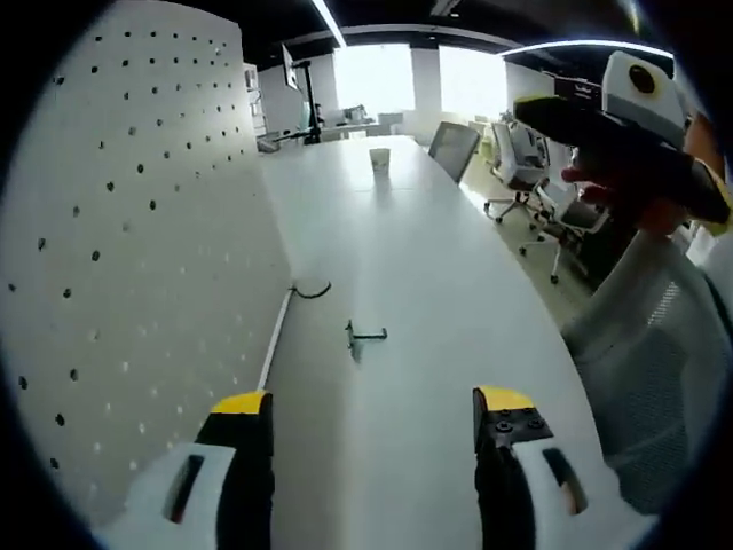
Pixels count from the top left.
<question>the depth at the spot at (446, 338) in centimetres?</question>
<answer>about 25.6 centimetres</answer>
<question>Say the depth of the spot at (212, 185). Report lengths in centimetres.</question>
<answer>about 15.6 centimetres</answer>
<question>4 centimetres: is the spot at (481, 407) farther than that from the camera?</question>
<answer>yes</answer>
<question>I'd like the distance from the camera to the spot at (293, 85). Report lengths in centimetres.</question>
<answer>about 131.9 centimetres</answer>
